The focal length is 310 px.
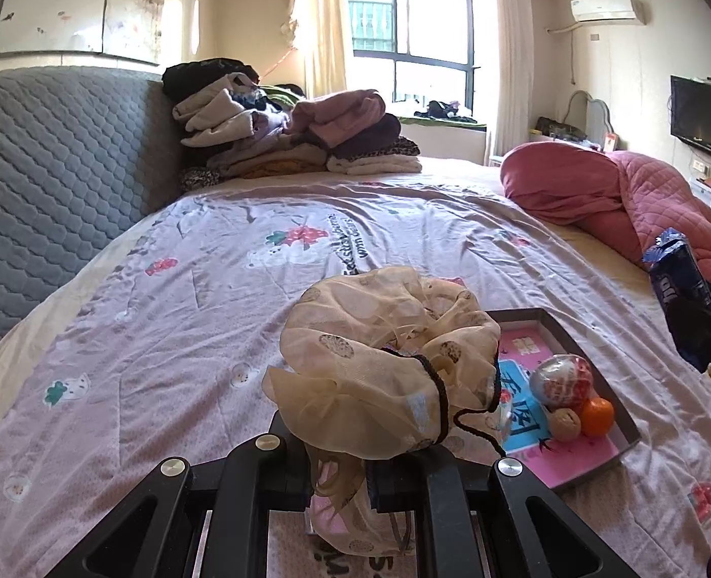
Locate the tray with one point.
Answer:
(597, 364)

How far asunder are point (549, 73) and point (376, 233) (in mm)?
3348

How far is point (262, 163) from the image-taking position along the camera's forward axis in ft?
3.707

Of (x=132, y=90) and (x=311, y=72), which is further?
(x=311, y=72)

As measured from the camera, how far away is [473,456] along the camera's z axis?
87 mm

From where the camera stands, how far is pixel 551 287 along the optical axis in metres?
0.457

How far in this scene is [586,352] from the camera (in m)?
0.325

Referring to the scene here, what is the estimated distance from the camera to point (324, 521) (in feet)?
0.286

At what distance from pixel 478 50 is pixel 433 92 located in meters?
0.820

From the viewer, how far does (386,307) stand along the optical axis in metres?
0.095

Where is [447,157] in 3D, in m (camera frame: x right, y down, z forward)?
(0.885, -1.264, 2.724)

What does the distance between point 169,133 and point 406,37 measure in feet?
9.855

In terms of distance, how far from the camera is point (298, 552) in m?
0.155

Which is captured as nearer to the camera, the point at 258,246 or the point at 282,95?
the point at 258,246

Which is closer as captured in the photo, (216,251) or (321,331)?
(321,331)

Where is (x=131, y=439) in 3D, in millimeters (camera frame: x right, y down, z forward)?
(-205, 137, 208)

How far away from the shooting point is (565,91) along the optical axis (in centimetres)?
222.0

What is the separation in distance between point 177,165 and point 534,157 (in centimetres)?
127.7
